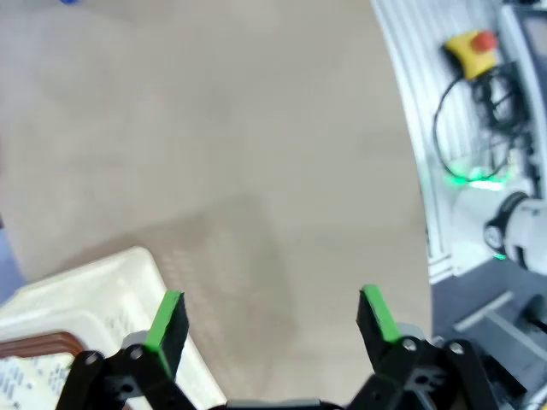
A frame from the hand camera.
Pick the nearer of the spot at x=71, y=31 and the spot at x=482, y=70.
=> The spot at x=71, y=31.
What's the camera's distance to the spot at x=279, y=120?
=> 0.350 metres.
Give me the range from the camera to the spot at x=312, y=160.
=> 0.364 metres.
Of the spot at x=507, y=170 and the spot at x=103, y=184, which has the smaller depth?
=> The spot at x=103, y=184.
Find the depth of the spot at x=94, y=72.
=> 0.313 metres.
